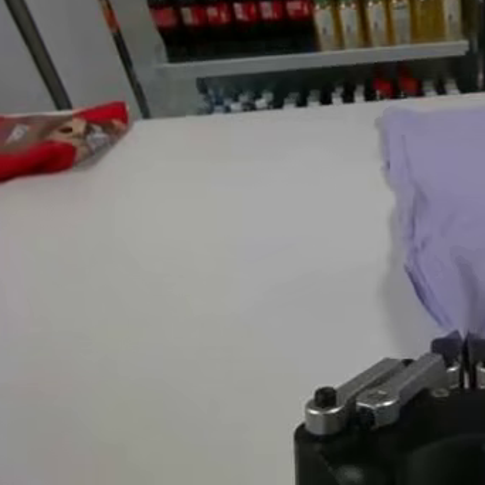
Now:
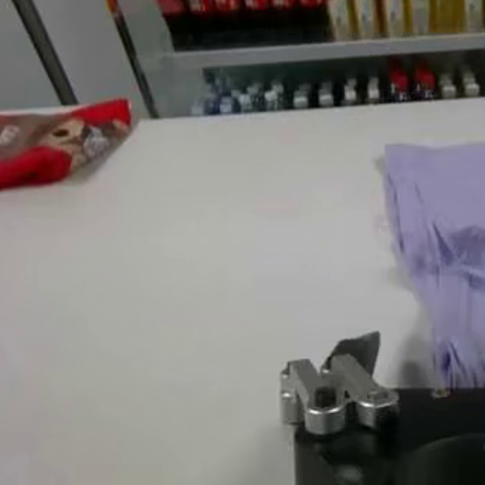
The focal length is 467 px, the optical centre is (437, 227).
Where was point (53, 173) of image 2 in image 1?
[59, 164]
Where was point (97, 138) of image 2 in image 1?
[98, 134]
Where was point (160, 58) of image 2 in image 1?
[156, 69]
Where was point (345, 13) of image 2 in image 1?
[330, 24]
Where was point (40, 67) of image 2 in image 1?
[39, 81]
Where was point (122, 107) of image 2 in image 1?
[120, 108]
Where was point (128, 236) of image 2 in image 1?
[127, 211]
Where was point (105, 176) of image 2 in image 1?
[106, 166]
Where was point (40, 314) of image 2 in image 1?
[54, 269]
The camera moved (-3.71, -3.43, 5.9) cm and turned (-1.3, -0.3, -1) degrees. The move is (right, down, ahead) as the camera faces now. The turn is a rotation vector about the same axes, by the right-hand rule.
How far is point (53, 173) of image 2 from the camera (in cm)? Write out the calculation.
In image 1: (59, 164)
Lens distortion: too large to triangulate
Estimated depth: about 41.7 cm
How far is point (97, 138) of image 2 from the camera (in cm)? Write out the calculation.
In image 1: (98, 134)
Lens distortion: too large to triangulate
Estimated depth: about 47.0 cm
